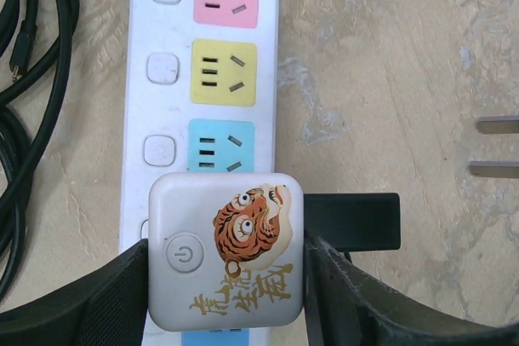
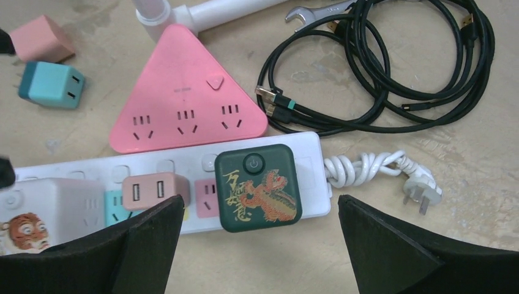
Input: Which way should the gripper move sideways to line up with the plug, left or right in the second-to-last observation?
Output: Left.
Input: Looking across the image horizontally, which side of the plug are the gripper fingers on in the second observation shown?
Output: Right.
